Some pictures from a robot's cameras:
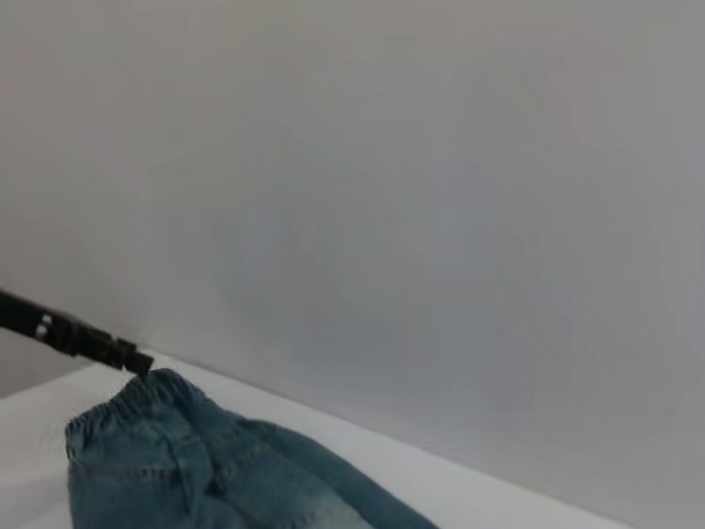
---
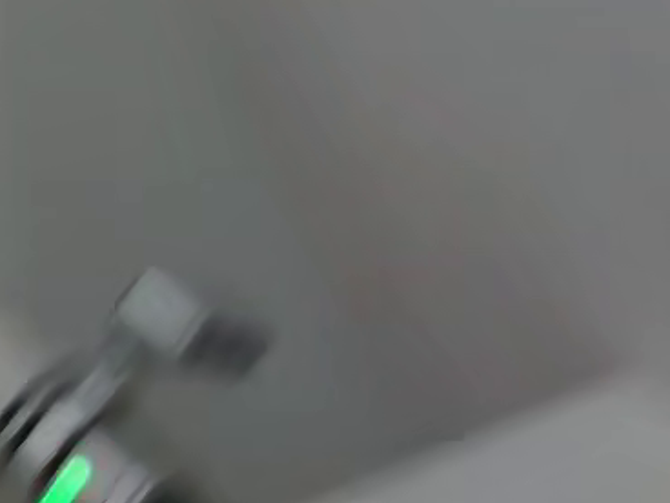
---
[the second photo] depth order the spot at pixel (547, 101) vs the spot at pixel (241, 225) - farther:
The spot at pixel (241, 225).
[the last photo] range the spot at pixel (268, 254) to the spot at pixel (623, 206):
34.7 cm.
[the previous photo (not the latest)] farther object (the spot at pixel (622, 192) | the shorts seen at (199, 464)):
The shorts seen at (199, 464).
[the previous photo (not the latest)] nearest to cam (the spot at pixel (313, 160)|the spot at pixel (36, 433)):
The spot at pixel (313, 160).
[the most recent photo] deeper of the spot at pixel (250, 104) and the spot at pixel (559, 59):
The spot at pixel (250, 104).
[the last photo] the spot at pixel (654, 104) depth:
66.2 cm.
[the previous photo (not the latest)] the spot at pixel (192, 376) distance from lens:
79.1 cm.
